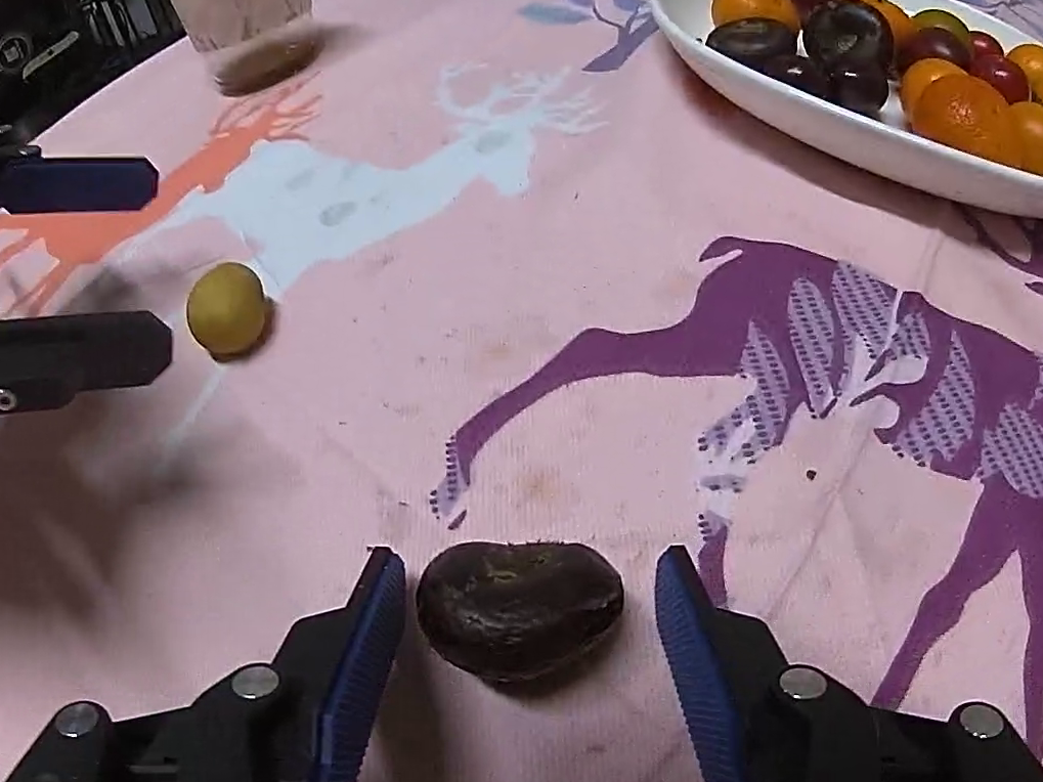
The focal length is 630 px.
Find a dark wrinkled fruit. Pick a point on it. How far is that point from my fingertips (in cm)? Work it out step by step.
Where the fingertips would meet: at (537, 576), depth ≈ 12.9 cm
Dark wrinkled fruit: at (519, 615), depth ≈ 9.8 cm
Ahead = object depth − fingertip depth = 9.8 − 12.9 = -3.1 cm
Right of the fingertips ≈ -0.3 cm
Down from the fingertips ≈ -0.2 cm
Distance = √(ahead² + right² + down²) = √((-3.1)² + (-0.3)² + (-0.2)²) = 3.1 cm
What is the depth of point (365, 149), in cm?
23.9
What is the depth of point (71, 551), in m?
0.14
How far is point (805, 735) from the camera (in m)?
0.07
